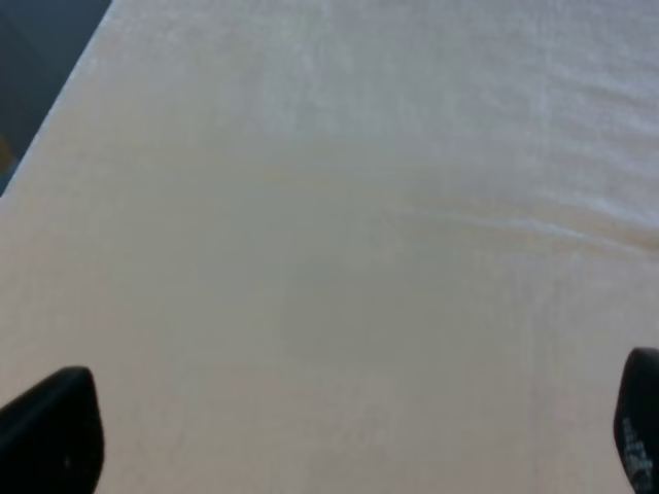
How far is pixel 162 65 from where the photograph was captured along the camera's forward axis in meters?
0.41

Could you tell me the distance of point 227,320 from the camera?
0.31 m

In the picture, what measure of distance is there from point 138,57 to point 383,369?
10.51 inches

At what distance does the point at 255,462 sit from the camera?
10.62 inches

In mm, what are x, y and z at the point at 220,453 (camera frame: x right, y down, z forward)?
(-46, 91, 271)

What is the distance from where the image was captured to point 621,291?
1.078 feet

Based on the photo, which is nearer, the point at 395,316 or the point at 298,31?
the point at 395,316

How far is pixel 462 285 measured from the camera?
32.9 centimetres

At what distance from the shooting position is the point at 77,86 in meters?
0.40

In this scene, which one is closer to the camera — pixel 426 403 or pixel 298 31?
pixel 426 403

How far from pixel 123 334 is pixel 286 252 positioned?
0.300 ft

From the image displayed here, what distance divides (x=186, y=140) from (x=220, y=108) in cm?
3.3

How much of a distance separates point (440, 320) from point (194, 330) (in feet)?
0.40

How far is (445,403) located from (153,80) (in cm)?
26.9

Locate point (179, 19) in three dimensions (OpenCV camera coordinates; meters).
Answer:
(-0.105, -0.158, 0.444)

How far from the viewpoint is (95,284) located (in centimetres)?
31.6

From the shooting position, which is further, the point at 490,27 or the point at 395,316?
the point at 490,27

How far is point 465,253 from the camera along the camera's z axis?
341mm

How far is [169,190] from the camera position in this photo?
0.35 meters

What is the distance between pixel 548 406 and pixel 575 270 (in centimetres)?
8.2

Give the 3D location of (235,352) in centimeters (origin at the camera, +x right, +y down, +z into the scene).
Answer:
(-4.4, 5.2, 29.9)
